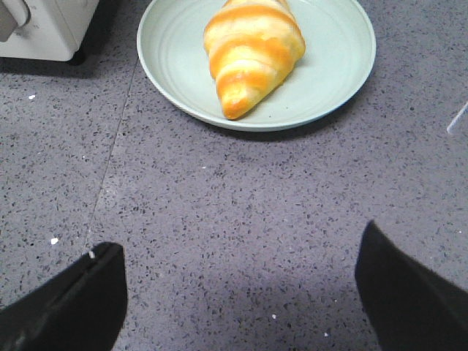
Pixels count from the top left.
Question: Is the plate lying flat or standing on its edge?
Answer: Lying flat

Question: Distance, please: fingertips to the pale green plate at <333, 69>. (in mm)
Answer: Roughly 238 mm.

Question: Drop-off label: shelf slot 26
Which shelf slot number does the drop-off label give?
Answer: The label gives shelf slot 26.

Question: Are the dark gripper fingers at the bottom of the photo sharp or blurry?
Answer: Blurry

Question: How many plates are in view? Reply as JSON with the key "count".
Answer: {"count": 1}

